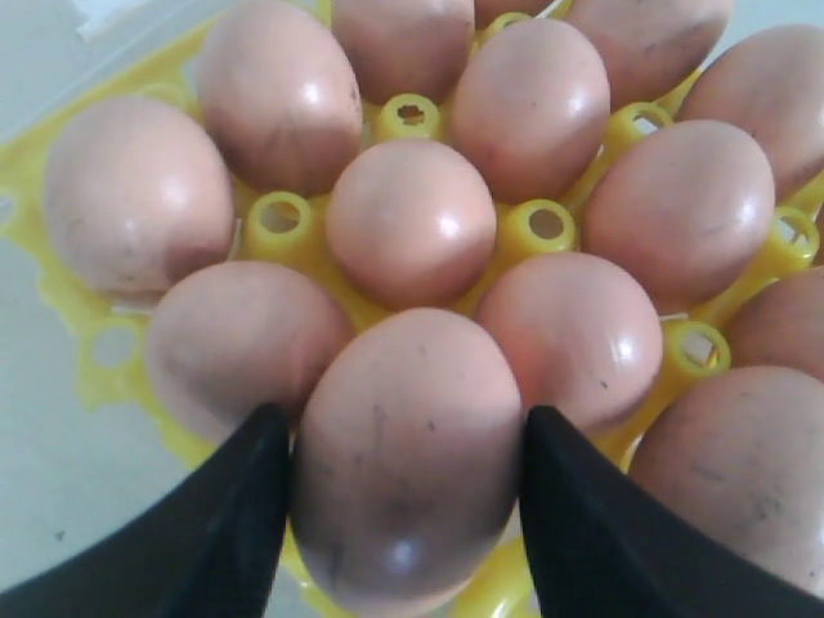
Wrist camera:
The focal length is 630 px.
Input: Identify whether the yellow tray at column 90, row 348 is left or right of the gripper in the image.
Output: left
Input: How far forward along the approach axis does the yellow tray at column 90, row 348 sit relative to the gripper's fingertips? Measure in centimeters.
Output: 3.3
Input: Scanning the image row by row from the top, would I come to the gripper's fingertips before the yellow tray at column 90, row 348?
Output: no
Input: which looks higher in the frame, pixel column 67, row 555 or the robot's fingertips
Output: the robot's fingertips
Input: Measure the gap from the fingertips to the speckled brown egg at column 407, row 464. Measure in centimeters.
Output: 2.2
